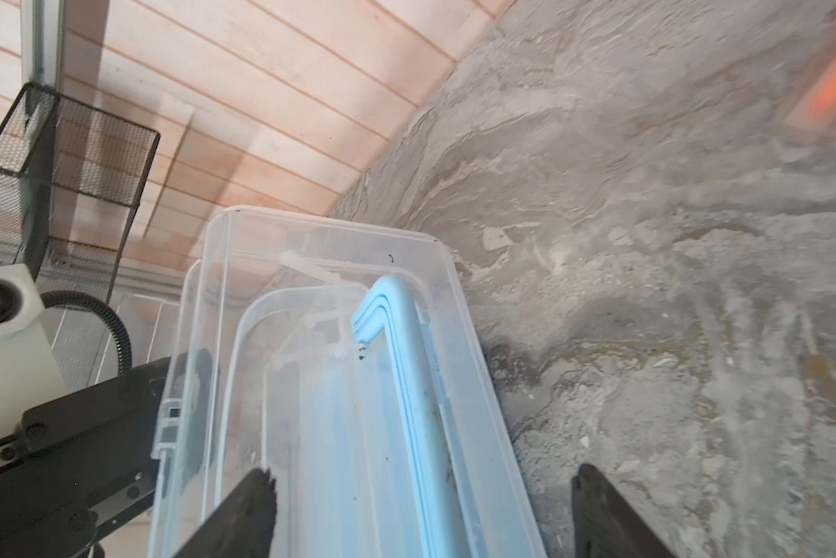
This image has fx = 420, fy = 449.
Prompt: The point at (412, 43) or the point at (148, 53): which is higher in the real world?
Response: The point at (148, 53).

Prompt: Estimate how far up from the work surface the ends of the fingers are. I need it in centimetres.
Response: 19.0 cm.

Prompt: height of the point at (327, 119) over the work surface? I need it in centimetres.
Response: 7.0 cm.

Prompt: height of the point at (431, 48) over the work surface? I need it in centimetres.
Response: 1.7 cm.

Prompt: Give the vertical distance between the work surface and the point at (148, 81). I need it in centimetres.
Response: 27.5 cm.

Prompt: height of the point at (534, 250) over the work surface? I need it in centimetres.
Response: 0.0 cm.

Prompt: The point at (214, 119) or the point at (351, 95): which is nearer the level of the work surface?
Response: The point at (351, 95).

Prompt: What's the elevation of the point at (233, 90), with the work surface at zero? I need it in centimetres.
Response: 18.7 cm.

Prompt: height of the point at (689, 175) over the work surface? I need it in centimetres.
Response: 0.0 cm.

